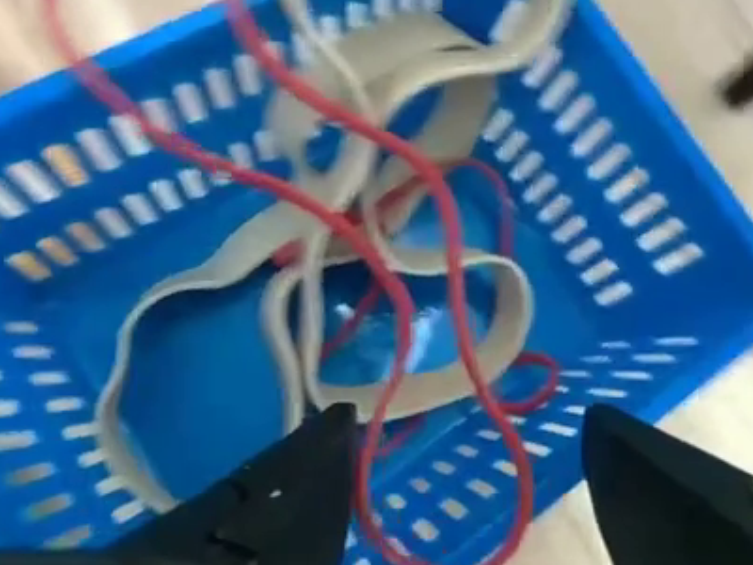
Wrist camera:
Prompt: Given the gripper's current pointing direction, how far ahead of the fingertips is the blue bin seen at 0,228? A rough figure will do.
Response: 3 centimetres

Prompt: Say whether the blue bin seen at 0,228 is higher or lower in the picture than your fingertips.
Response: higher

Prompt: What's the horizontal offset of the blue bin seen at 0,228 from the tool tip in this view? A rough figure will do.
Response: left 10 centimetres

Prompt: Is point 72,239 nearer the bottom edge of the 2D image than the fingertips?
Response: no

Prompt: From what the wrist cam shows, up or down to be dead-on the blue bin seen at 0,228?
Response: up

